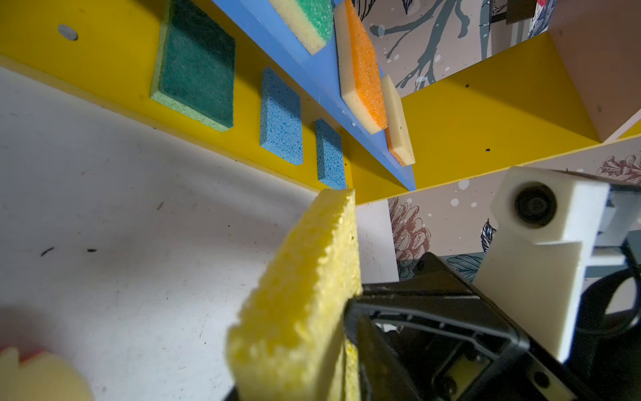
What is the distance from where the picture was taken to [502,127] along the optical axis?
383mm

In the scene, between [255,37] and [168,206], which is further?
[168,206]

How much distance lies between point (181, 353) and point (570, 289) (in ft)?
0.825

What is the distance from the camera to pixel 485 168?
15.05 inches

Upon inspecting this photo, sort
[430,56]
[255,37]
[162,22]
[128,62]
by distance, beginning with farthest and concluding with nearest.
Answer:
[430,56] → [162,22] → [128,62] → [255,37]

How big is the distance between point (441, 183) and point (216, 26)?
16.09 inches

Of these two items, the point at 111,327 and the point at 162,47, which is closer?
the point at 111,327

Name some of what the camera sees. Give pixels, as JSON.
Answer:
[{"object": "yellow sponge", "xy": [304, 295]}]

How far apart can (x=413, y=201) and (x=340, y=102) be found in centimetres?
68.4

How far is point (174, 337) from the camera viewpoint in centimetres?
18.1

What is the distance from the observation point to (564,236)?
10.0cm

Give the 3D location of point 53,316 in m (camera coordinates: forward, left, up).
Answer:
(0.134, 0.158, -0.067)

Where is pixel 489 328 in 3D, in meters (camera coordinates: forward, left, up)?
(0.102, -0.077, -0.056)

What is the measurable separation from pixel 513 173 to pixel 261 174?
0.846 ft

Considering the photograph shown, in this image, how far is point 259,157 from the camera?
290 millimetres

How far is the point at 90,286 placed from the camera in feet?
0.489

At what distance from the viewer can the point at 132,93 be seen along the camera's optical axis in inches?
7.26

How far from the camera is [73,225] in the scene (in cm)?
14.9
